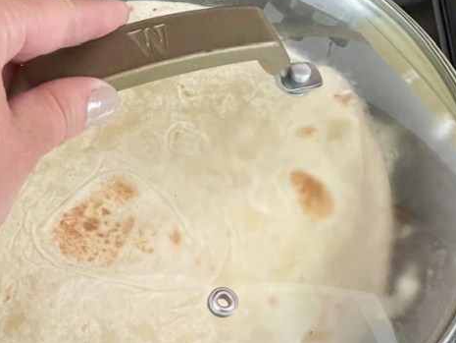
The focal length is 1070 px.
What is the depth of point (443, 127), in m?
0.51
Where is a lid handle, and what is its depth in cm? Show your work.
Pixel: (177, 49)
Endpoints: (24, 64), (310, 64)
Apparent size = 310 - 24 = 286 px
Physical size ≈ 12.0 cm
Depth = focal length × physical size / apparent size = 1070 × 12.0 / 286 = 44.9 cm
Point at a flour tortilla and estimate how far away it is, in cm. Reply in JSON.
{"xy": [164, 256], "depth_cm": 46.6}
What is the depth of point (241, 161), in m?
0.49
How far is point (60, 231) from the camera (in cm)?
47.1
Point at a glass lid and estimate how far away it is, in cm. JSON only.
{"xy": [199, 220], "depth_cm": 47.6}
